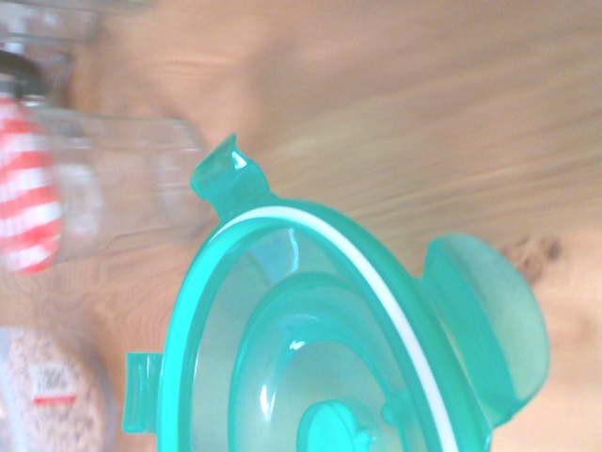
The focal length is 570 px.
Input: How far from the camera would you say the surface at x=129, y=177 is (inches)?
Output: 10.9 in
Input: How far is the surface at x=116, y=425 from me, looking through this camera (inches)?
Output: 17.2 in
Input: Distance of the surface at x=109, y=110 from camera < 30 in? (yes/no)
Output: Yes
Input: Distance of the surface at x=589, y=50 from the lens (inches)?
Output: 6.1 in
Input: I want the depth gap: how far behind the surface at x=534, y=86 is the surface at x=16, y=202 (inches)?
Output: 3.0 in
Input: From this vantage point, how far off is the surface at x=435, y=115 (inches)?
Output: 7.6 in
